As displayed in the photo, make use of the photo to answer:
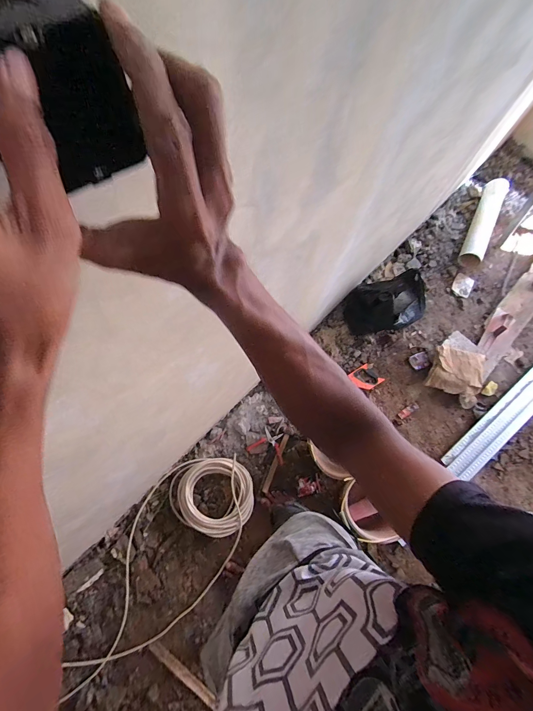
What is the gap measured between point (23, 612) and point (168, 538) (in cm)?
129.0

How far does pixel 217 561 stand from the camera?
4.142 ft

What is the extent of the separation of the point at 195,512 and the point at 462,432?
1276 millimetres

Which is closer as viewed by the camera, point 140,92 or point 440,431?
point 140,92

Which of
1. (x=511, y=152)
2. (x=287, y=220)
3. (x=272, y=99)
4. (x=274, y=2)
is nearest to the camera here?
(x=274, y=2)

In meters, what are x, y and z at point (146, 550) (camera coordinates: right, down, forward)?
(-0.482, 0.784, 1.255)

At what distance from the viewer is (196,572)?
1243mm

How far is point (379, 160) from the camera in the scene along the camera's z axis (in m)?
0.642

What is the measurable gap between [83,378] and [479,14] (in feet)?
2.618

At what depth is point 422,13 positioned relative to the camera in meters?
0.371

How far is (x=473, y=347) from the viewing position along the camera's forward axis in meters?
1.529

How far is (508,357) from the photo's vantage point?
157.4 cm

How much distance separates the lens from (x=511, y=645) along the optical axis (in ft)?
0.563

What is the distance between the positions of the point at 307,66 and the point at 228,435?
1281 millimetres

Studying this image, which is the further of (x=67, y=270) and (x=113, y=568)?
(x=113, y=568)

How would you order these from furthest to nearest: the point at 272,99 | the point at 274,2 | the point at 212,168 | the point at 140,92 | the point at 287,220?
the point at 287,220
the point at 272,99
the point at 274,2
the point at 212,168
the point at 140,92

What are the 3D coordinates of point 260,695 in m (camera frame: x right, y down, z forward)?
(-0.005, 0.305, 0.281)

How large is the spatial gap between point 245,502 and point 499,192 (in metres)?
2.138

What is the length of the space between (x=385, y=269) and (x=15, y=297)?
1775 mm

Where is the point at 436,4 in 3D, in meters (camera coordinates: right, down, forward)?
(0.204, -0.420, 0.375)

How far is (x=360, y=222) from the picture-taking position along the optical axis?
85.6 centimetres

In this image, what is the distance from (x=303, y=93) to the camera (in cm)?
33.9
